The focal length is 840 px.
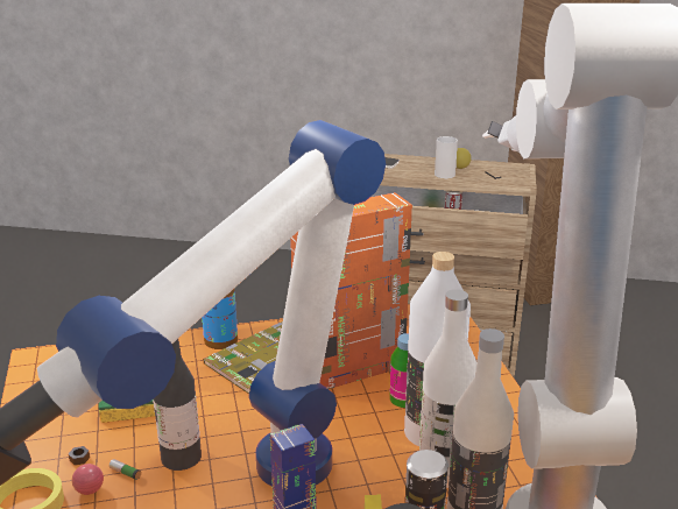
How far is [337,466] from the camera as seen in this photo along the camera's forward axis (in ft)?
4.108

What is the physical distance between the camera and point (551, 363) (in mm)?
998

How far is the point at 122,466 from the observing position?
48.67 inches

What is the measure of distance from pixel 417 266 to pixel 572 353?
1.738 m

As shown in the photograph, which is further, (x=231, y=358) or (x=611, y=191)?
(x=231, y=358)

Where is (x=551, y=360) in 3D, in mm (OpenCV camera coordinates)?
(255, 127, 998)

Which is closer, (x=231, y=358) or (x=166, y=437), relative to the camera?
(x=166, y=437)

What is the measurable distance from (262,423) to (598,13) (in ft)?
2.658

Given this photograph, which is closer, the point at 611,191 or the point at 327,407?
the point at 611,191

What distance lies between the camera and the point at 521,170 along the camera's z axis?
2.693 m

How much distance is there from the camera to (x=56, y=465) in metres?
1.261

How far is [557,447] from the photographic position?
38.85 inches

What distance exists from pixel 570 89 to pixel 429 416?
51.4 centimetres

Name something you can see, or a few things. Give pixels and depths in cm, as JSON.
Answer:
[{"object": "bottle", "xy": [480, 446], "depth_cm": 104.7}, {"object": "ball", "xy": [87, 479], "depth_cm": 118.2}]

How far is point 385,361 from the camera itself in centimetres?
145.8

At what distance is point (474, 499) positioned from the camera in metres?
1.086

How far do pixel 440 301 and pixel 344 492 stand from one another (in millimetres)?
308

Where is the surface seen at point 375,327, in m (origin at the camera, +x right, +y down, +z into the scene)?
(0.062, 0.124, 1.417)
